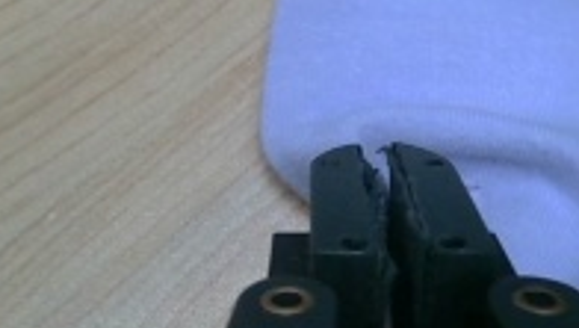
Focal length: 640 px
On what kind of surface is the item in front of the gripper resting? A light wood-grain surface
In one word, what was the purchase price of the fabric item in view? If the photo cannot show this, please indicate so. Unknown
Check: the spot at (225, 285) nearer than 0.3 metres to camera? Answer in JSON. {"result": true}
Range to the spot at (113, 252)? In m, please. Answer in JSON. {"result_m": 0.112}
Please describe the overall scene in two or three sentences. A black two-jawed gripper extends from the bottom of the image towards a soft, light purple-blue piece of fabric. The fabric has a rounded corner and a visible fold, and it lies on a light brown surface with a wood-grain pattern. The view is close up and slightly blurred.
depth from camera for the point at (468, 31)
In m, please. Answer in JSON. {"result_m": 0.118}
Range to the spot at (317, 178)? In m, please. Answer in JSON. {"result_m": 0.091}
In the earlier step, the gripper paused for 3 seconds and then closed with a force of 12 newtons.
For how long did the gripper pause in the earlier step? The gripper paused for 3 seconds.
